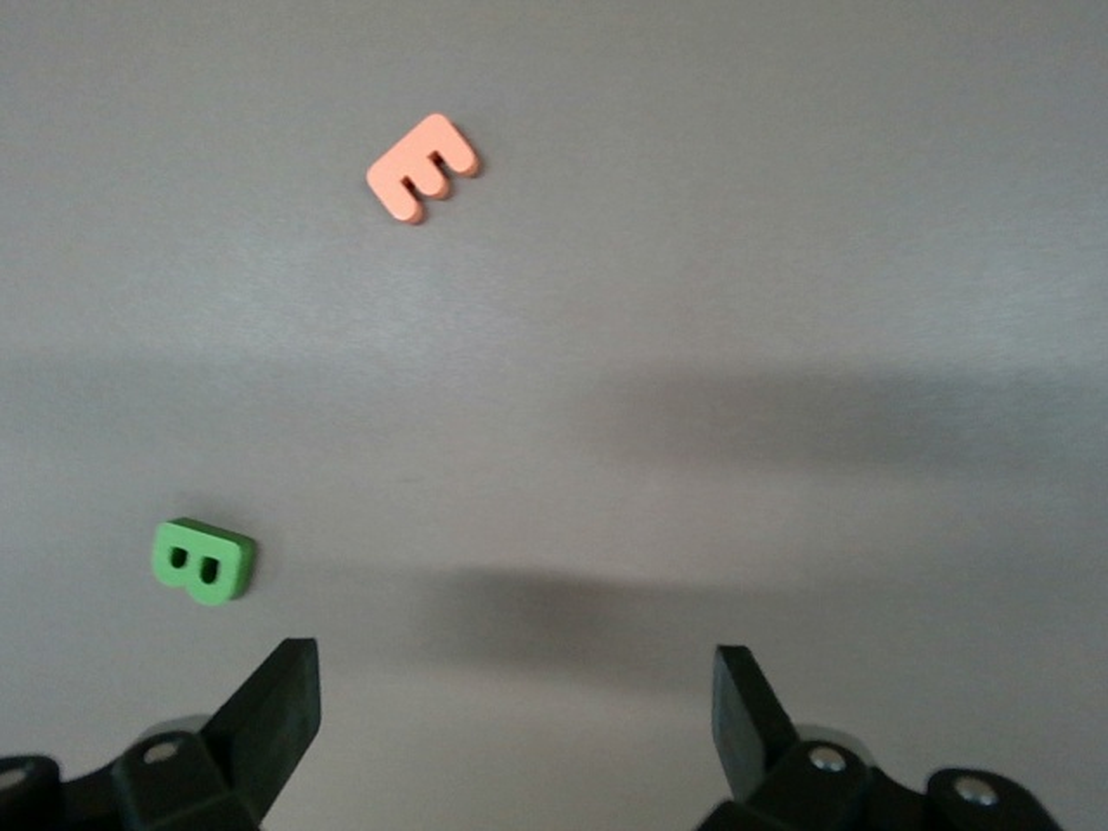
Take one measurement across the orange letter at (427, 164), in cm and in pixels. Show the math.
Real size ≈ 3.2 cm
Endpoints: (383, 202), (461, 136)
Size in pixels = √((461 - 383)² + (202 - 136)²) = 102 px
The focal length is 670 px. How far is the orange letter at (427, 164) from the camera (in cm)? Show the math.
Distance from the camera = focal length · real size / size in pixels = 670 · 3.2 / 102 = 21.0 cm
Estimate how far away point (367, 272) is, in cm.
22.1
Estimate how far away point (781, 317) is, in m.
0.208
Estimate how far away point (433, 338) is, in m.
0.220
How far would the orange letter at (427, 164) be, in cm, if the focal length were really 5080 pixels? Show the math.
Distance from the camera = focal length · real size / size in pixels = 5080 · 3.2 / 102 = 159.4 cm
